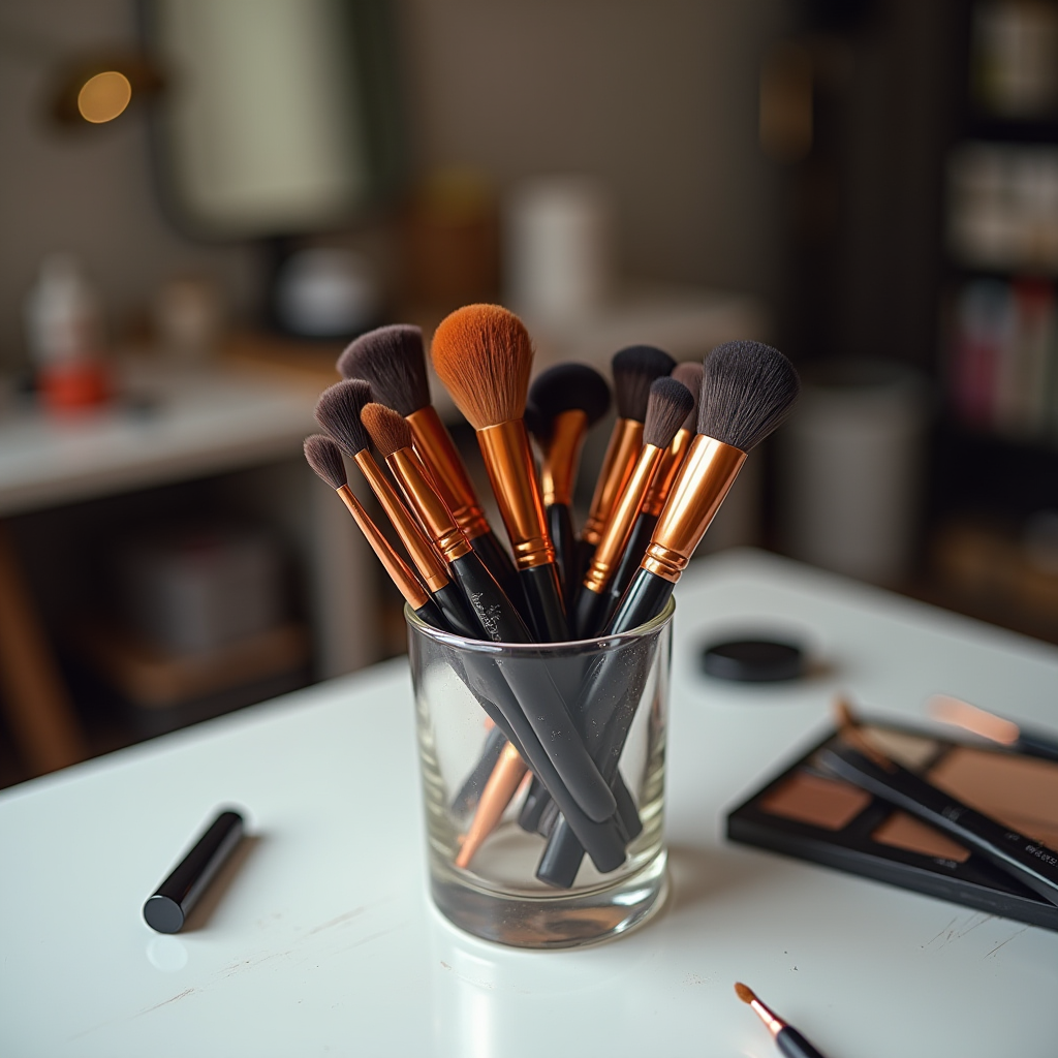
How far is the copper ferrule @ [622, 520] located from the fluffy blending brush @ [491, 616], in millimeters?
Just about 54mm.
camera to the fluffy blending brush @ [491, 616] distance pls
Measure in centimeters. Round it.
About 58cm.
